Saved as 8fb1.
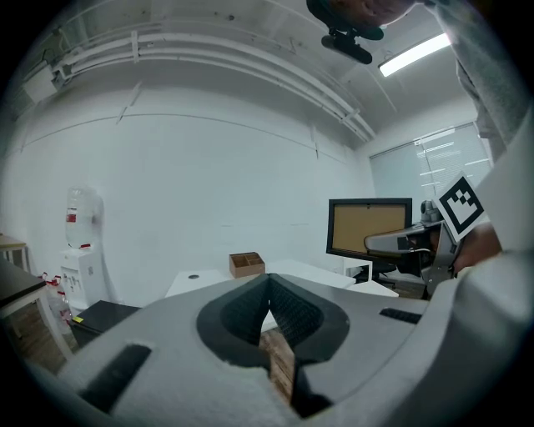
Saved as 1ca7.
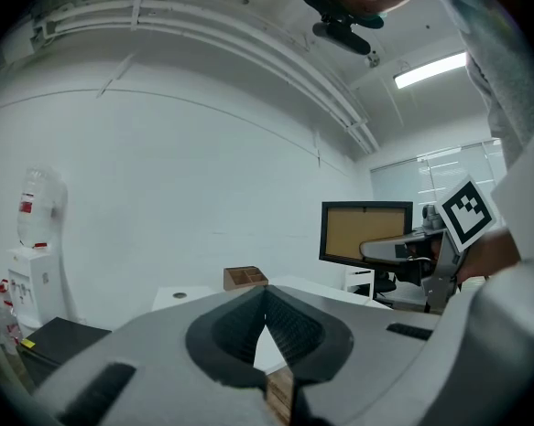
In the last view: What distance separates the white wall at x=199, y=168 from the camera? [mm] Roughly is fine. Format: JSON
{"estimate_mm": 949}
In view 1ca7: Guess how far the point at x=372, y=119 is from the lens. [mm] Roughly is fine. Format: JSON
{"estimate_mm": 2350}
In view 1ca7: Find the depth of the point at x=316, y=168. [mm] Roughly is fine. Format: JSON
{"estimate_mm": 1794}
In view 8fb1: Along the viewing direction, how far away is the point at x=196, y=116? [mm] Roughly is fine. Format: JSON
{"estimate_mm": 1035}
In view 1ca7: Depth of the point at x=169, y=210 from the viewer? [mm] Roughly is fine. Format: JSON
{"estimate_mm": 804}
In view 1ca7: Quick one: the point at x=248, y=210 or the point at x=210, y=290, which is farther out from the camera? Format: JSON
{"estimate": "point at x=248, y=210"}
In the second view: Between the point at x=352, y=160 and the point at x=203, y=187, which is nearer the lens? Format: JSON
{"estimate": "point at x=203, y=187"}
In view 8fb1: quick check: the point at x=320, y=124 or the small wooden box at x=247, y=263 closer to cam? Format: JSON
{"estimate": "small wooden box at x=247, y=263"}
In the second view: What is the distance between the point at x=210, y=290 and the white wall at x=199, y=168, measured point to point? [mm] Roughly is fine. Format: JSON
{"estimate_mm": 839}
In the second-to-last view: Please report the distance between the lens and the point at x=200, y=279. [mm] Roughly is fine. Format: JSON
{"estimate_mm": 629}
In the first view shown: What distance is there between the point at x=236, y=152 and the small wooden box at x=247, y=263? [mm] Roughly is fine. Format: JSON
{"estimate_mm": 1046}
